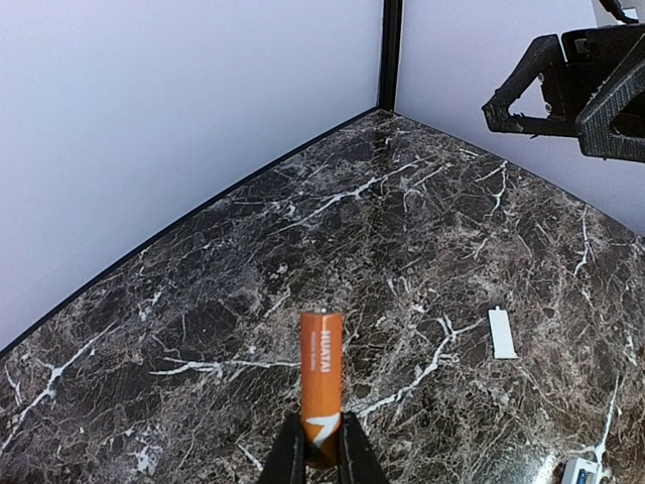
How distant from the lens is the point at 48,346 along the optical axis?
1.090ft

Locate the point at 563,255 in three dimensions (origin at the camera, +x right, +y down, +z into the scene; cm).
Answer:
(35.7, 1.7, 40.6)

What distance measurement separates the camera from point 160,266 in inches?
16.53

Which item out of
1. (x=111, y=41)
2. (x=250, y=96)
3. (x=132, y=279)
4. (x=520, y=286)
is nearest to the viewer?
(x=111, y=41)

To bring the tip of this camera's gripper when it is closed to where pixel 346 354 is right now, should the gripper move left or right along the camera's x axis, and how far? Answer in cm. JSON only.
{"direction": "right", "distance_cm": 2.9}

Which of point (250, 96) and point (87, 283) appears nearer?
point (87, 283)

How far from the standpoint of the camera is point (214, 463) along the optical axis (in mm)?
258

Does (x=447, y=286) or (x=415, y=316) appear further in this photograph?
(x=447, y=286)

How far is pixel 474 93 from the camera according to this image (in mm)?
615

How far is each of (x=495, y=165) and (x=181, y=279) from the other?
0.546 m

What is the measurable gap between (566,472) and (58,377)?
21.51 inches

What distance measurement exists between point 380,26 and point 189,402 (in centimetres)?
74.6

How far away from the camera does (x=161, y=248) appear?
44.2 cm

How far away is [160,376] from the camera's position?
31.6cm

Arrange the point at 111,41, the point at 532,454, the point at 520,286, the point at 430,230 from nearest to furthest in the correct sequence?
the point at 532,454
the point at 111,41
the point at 520,286
the point at 430,230

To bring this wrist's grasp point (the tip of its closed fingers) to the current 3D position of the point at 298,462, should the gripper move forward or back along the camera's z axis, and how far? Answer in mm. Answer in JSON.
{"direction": "back", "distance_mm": 25}

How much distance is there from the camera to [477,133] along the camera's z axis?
661 millimetres

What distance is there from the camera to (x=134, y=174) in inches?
16.34

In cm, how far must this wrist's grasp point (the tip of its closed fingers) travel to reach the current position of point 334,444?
1.3

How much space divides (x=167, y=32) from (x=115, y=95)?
0.332ft

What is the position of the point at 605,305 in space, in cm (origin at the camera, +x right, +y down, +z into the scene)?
(38.7, 8.2, 34.2)

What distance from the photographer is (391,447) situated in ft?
0.870

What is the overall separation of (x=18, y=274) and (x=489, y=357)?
57.1cm

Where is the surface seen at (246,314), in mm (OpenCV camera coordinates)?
(-74, 77, 369)

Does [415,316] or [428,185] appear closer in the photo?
[415,316]

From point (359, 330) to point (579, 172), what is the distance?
55.2 centimetres

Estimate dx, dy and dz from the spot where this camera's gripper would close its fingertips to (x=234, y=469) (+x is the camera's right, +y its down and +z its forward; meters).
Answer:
(-0.073, 0.144, 0.162)
